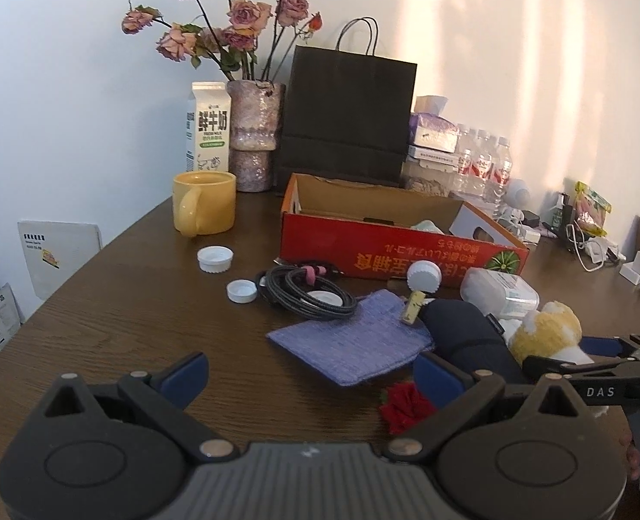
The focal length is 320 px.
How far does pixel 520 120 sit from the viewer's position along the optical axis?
695 millimetres

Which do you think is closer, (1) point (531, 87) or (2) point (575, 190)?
(1) point (531, 87)

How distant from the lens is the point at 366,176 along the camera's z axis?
0.663 metres

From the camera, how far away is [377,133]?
2.042 feet

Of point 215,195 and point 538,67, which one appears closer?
point 215,195

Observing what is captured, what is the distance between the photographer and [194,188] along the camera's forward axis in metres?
0.403

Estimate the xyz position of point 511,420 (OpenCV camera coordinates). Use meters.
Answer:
(0.047, 0.038, 0.060)

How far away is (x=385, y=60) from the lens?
55.7cm

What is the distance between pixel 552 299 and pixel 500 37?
68.7cm

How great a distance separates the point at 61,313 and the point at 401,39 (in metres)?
0.833

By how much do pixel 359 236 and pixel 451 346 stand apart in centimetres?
16.4

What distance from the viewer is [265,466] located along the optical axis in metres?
0.051

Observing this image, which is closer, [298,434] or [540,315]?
[298,434]

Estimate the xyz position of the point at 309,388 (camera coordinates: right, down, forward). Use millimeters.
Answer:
(-8, 95, 224)

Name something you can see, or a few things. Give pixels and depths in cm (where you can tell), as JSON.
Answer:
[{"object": "brown table", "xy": [142, 315], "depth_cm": 26.7}, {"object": "red rose", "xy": [405, 406], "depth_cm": 18.3}, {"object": "coiled black cable", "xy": [306, 289]}, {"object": "purple cloth", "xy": [349, 341], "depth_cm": 26.6}]

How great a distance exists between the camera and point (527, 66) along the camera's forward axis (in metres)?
0.624

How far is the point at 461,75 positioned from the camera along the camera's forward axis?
65.6cm

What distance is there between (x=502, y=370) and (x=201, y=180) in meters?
0.480
